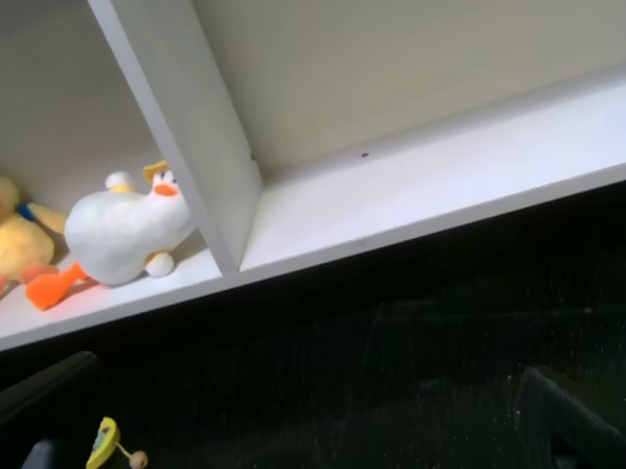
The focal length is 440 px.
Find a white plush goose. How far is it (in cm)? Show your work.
Location: (123, 239)
Edge pixels: (92, 194), (117, 284)
Span in pixels = sqrt((117 - 92)**2 + (284 - 194)**2) = 93 px
Actual span ~ 7.2 cm
Distance = focal length * actual span / span in pixels = 440 * 7.2 / 93 = 34.1 cm
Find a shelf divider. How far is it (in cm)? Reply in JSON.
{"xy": [178, 117], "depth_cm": 28.0}
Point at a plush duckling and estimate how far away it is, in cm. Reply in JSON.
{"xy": [2, 232], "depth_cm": 41.3}
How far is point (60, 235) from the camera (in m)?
0.45
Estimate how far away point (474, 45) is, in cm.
40.4
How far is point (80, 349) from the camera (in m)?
0.44
